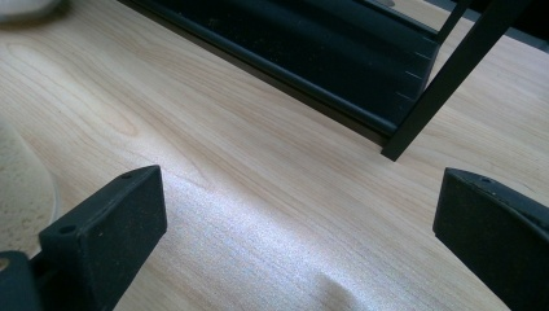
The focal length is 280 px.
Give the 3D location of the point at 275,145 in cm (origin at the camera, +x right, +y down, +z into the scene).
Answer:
(0.1, -0.6, 17.0)

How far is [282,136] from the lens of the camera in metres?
0.18

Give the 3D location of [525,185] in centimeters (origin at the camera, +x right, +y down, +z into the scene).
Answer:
(17.7, 2.2, 19.7)

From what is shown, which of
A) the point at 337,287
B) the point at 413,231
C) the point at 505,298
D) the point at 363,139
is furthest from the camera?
the point at 363,139

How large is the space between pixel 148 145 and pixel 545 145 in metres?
0.31

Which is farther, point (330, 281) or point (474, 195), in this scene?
point (330, 281)

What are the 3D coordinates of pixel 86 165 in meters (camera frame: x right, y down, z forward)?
(-0.091, 0.005, 0.136)

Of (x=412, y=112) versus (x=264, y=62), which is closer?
(x=412, y=112)

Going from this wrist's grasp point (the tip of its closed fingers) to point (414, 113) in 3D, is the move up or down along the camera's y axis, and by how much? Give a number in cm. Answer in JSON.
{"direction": "up", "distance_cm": 3.1}

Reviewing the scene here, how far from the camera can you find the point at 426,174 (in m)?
0.18

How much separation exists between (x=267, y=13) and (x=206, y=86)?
0.12 m

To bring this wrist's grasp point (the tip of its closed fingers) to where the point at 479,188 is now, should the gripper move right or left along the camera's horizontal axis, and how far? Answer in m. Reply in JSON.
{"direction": "right", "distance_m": 0.046}

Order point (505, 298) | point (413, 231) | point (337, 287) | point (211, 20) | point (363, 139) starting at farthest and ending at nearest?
1. point (211, 20)
2. point (363, 139)
3. point (413, 231)
4. point (337, 287)
5. point (505, 298)

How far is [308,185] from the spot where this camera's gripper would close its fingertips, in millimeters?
45

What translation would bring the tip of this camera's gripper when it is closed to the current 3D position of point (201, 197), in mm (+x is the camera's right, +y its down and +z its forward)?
(-44, 14, 25)

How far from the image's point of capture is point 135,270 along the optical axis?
7.3 cm

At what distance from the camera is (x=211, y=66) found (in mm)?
208

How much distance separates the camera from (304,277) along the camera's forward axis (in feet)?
0.40

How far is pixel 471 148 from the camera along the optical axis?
0.21 m

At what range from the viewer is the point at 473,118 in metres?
0.24

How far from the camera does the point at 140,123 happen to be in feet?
0.53

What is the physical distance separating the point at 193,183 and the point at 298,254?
0.202 feet

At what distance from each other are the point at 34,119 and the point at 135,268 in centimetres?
12.6

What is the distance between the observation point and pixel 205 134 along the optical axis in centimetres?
16.5

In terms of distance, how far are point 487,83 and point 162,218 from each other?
35.4 cm

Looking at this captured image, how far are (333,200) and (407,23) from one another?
27.8 cm

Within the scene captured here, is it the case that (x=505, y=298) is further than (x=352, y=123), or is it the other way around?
(x=352, y=123)
